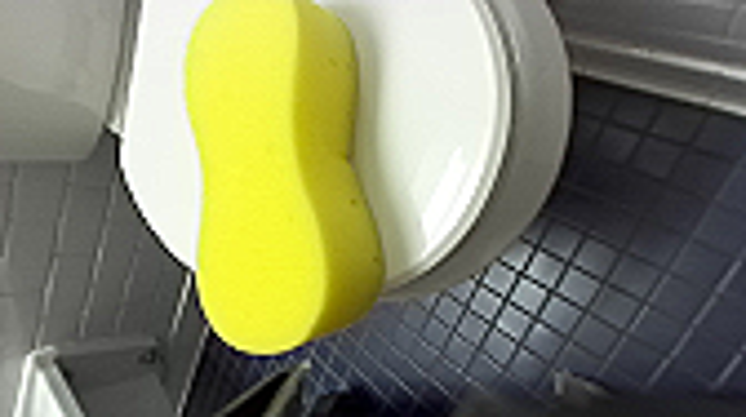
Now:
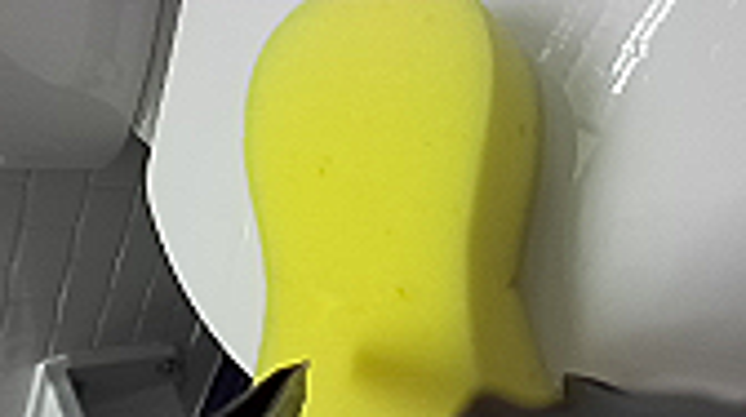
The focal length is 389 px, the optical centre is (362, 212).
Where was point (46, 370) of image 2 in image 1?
[35, 360]
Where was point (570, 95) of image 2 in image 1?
[366, 45]
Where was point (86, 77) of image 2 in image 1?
[65, 80]
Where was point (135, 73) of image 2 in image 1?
[105, 76]
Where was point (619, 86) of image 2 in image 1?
[386, 36]
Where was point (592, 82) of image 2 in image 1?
[375, 36]
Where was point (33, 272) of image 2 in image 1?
[20, 266]
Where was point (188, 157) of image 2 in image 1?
[153, 134]
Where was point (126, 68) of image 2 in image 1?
[98, 72]
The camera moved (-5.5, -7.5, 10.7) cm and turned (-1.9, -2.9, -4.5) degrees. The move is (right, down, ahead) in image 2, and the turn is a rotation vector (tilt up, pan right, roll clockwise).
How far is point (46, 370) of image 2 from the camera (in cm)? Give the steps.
Same point in image 1: (35, 360)
Lens distortion: small
Without the rotation = (35, 360) rotated by (1.9, 2.9, 4.5) degrees = (61, 316)
Disparity in y = 316 - 370 = -54 px
Pixels from centre = 316 - 212 = 104 px
Depth = (focal length * move down - pixels from centre * move ahead) / disparity = (389 * (-7.5) - 104 * 10.7) / (-54) = (-2917.5 - 1112.8) / (-54) = -4030.3 / (-54) = 74.6 cm
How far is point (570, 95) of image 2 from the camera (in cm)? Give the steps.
Same point in image 1: (366, 45)
Lens distortion: small
Without the rotation = (366, 45) rotated by (1.9, 2.9, 4.5) degrees = (400, 31)
Disparity in x = 400 - 570 = -170 px
Pixels from centre = 400 - 362 = 38 px
Depth = (focal length * move right - pixels from centre * move ahead) / disparity = (389 * (-5.5) - 38 * 10.7) / (-170) = (-2139.5 - 406.6) / (-170) = -2546.1 / (-170) = 15.0 cm
